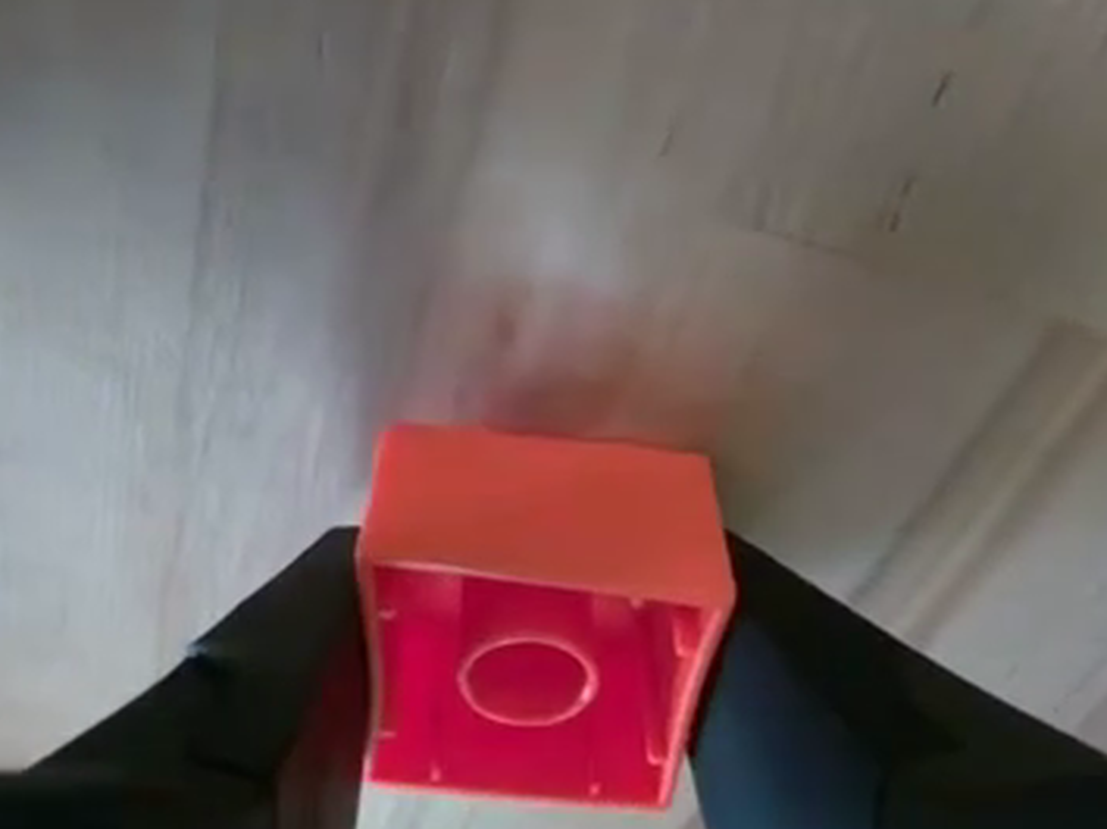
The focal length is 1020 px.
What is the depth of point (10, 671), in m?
0.14
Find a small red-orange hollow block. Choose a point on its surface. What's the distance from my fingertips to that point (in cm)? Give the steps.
Where the fingertips would meet: at (523, 580), depth ≈ 11.0 cm
Small red-orange hollow block: at (533, 617), depth ≈ 9.2 cm
Ahead = object depth - fingertip depth = 9.2 - 11.0 = -1.8 cm
Right of the fingertips ≈ -0.1 cm
Down from the fingertips ≈ 0.0 cm
Total distance = sqrt(ahead^2 + right^2 + down^2) = sqrt((-1.8)^2 + (-0.1)^2 + 0.0^2) = 1.8 cm
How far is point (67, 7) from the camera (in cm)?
8.6
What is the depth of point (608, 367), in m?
0.10
